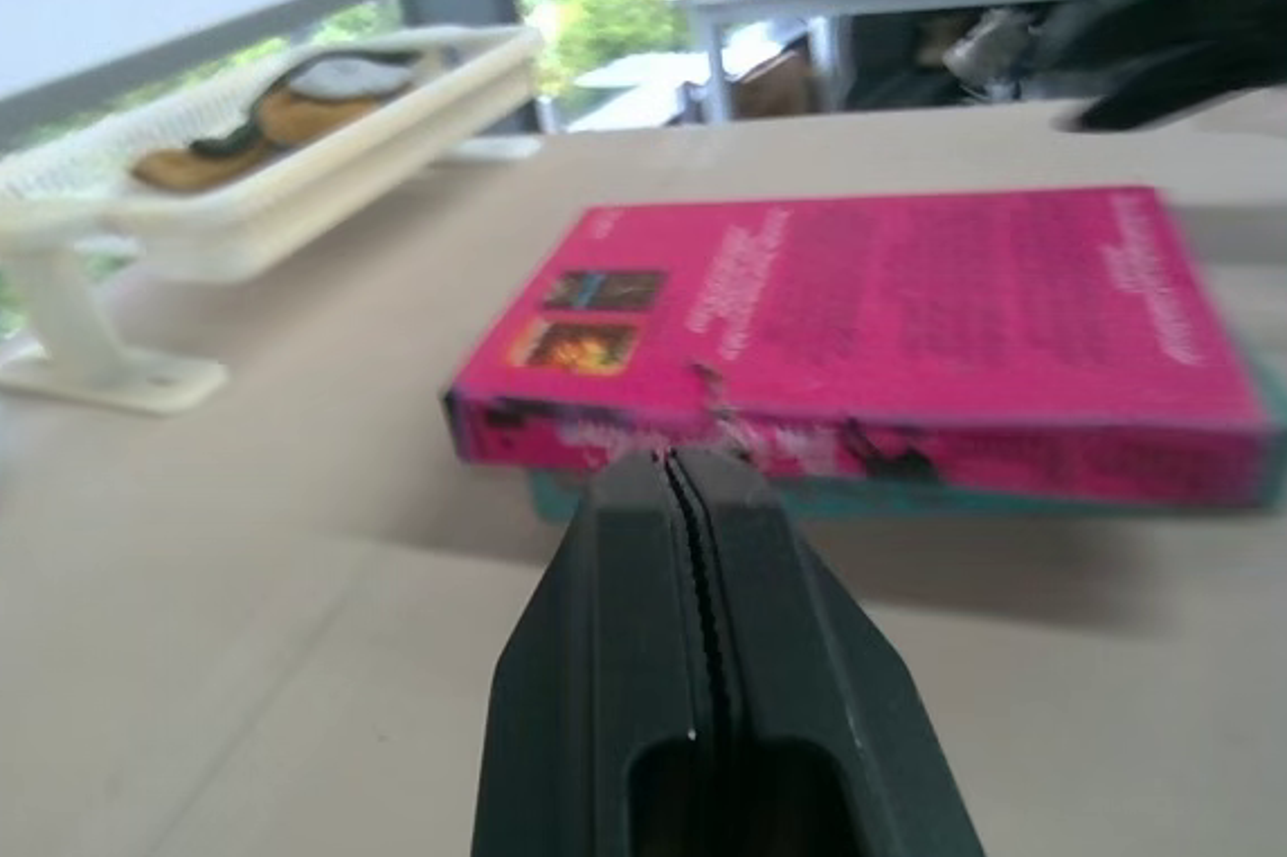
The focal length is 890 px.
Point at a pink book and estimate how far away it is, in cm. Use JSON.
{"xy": [871, 309], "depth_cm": 28.4}
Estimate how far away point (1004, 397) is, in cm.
23.5
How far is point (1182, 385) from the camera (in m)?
0.224
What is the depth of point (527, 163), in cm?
66.3
